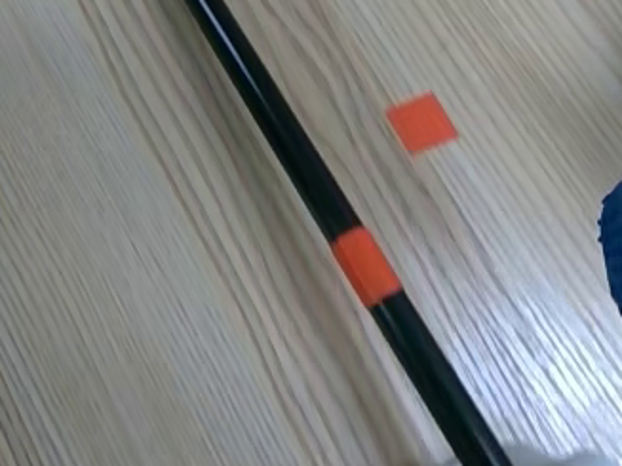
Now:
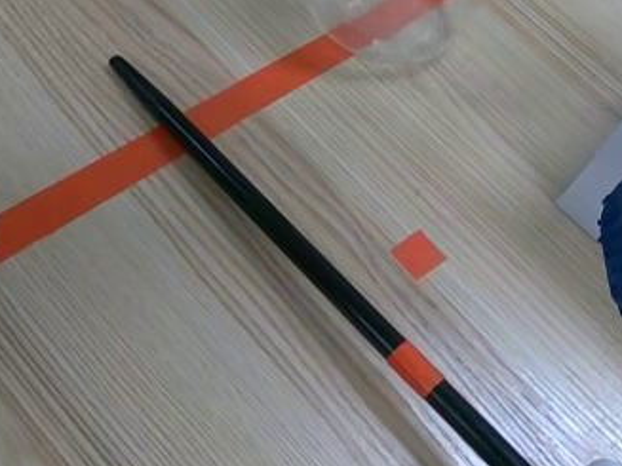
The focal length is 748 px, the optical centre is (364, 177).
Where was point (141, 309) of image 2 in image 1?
[37, 119]
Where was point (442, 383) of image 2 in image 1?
[399, 298]
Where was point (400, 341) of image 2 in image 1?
[352, 226]
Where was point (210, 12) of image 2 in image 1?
out of view
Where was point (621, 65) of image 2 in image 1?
out of view
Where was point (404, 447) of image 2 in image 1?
[336, 367]
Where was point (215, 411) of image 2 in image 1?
[97, 267]
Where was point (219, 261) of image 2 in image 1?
[154, 80]
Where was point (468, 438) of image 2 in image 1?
[414, 376]
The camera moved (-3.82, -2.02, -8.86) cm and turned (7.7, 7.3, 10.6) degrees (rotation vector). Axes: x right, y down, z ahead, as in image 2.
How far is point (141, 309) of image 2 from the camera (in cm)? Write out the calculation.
Same point in image 1: (37, 119)
Lens distortion: small
With the camera's turn undone = (37, 119) rotated by (-7.7, -7.3, -10.6) degrees = (-81, 294)
Shift in x = -81 - 141 = -222 px
Pixels from centre = -81 - 364 = -445 px
Depth = (focal length * move right - pixels from centre * move ahead) / shift = (748 * (-3.82) - (-445) * (-8.86)) / (-222) = (-2857.36 - 3942.7) / (-222) = -6800.06 / (-222) = 30.6 cm
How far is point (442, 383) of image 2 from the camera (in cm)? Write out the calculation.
Same point in image 1: (399, 298)
Lens distortion: small
With the camera's turn undone = (399, 298) rotated by (-7.7, -7.3, -10.6) degrees = (335, 404)
Shift in x = 335 - 442 = -107 px
Pixels from centre = 335 - 364 = -29 px
Depth = (focal length * move right - pixels from centre * move ahead) / shift = (748 * (-3.82) - (-29) * (-8.86)) / (-107) = (-2857.36 - 256.94) / (-107) = -3114.3 / (-107) = 29.1 cm
